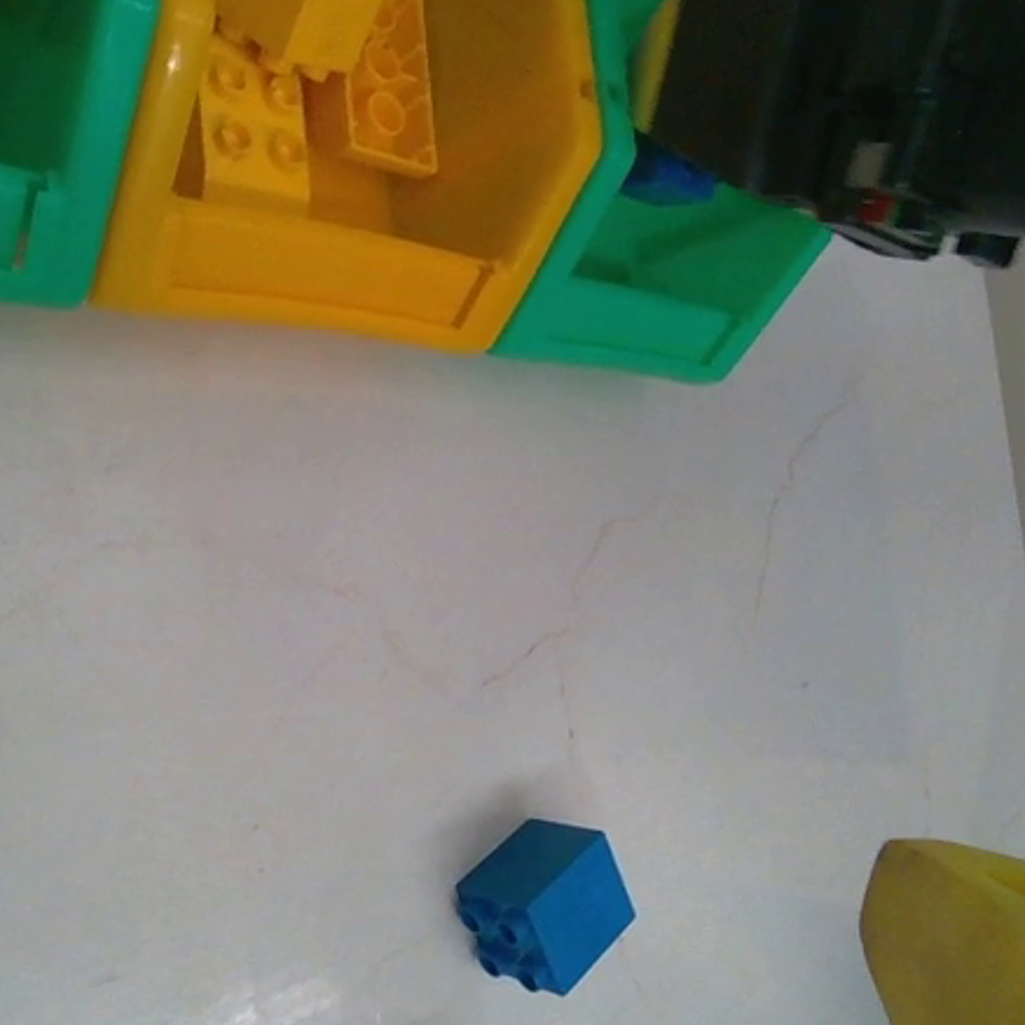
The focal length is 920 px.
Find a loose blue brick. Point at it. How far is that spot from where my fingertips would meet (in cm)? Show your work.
Where the fingertips would meet: pixel (402, 890), depth ≈ 9.4 cm
Loose blue brick: pixel (544, 904), depth ≈ 26.6 cm
Forward = object depth − fingertip depth = 26.6 − 9.4 = 17.2 cm
Right of the fingertips ≈ 4.4 cm
Down from the fingertips ≈ 6.9 cm
Total distance = √(forward² + right² + down²) = √(17.2² + 4.4² + 6.9²) = 19.0 cm
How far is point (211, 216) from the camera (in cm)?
20.4
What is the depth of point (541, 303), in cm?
26.9
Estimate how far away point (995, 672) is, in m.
0.547
